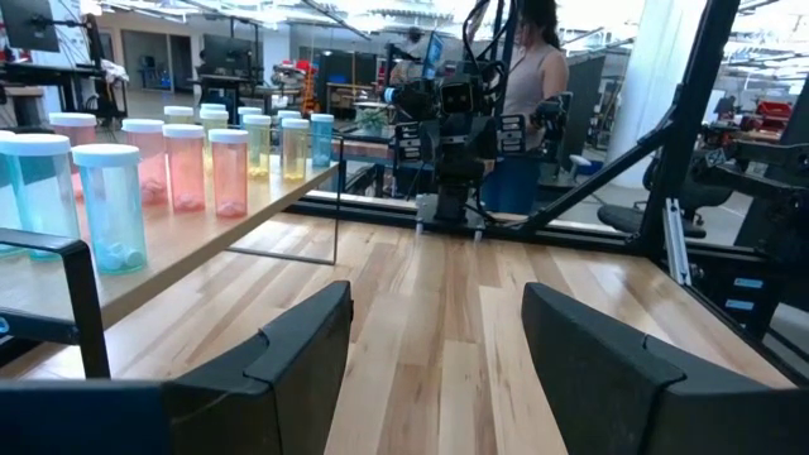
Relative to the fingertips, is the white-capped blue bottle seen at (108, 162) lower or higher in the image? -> Higher
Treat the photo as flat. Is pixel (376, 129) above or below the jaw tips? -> Above
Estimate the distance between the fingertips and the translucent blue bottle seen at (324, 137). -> 41.5 centimeters
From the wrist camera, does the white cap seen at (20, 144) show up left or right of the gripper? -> Left
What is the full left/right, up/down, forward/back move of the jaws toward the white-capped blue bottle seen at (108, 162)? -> 14.7 centimeters left / 2.1 centimeters up / 8.8 centimeters forward
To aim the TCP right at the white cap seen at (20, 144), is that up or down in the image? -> Up
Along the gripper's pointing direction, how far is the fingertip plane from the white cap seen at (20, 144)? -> 10.2 centimeters
